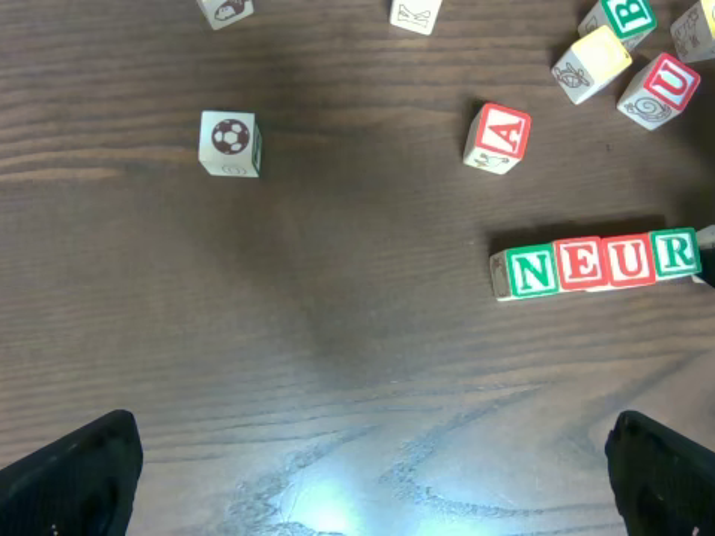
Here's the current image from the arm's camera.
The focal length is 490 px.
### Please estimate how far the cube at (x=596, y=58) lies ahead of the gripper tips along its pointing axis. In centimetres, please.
Around 25.5 cm forward.

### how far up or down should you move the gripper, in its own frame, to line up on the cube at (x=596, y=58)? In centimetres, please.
About 5.8 cm up.

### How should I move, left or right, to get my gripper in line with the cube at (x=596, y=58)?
right

